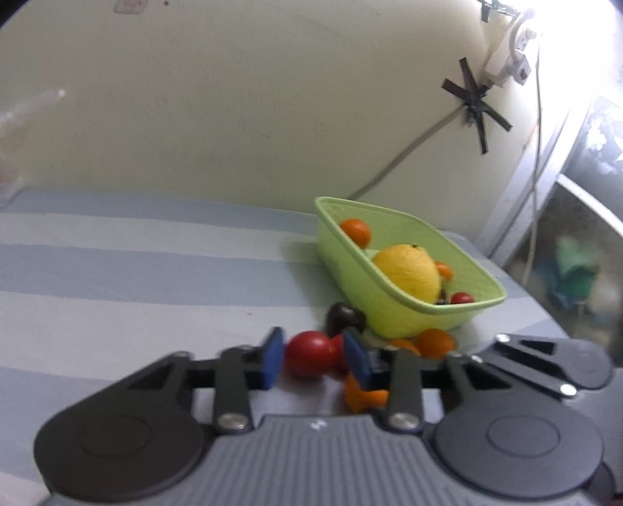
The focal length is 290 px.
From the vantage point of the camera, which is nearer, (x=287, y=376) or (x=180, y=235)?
(x=287, y=376)

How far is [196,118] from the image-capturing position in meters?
0.265

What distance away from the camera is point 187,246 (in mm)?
240

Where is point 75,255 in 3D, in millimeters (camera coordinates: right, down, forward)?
(-195, -10, 172)

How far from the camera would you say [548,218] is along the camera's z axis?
20.67 inches

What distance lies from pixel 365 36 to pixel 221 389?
14.94 inches

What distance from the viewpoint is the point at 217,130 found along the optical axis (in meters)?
0.285

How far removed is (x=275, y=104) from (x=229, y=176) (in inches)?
4.04

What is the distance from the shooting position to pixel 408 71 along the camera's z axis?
317 mm

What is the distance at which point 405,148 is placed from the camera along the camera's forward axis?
0.403m

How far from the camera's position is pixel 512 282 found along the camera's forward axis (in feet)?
1.570

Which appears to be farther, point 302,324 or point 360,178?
point 360,178

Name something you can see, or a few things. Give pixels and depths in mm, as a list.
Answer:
- light green basket (409,308): 182 mm
- dark plum (345,317): 197 mm
- red tomato (310,354): 158 mm
- big yellow citrus (409,269): 217 mm

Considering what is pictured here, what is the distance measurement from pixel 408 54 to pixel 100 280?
428mm

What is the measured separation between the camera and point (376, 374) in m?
0.105

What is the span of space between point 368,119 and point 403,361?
0.345 meters

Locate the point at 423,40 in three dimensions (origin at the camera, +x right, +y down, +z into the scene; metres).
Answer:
(0.145, -0.313, 0.288)

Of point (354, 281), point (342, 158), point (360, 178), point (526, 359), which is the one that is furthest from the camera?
point (360, 178)
